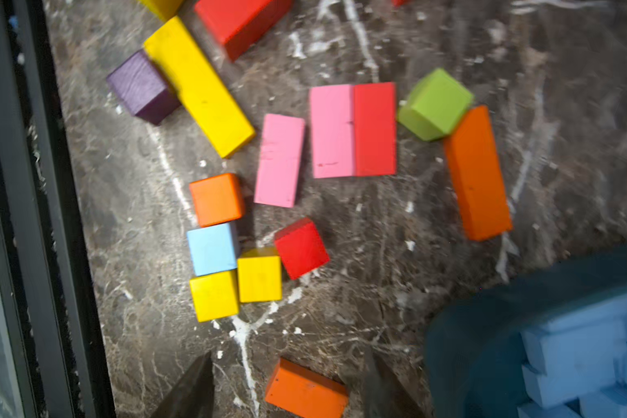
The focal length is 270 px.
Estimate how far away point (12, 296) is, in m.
0.21
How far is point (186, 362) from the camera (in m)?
0.22
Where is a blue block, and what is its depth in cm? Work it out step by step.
Location: (214, 246)
Edge pixels: (190, 254), (238, 244)
Span in pixels = √((238 − 190)² + (254 − 244)²) = 49 px
Actual span ≈ 3.3 cm
Depth = focal length × actual span ÷ span in pixels = 270 × 3.3 ÷ 49 = 18.2 cm
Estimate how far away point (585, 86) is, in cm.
21.2
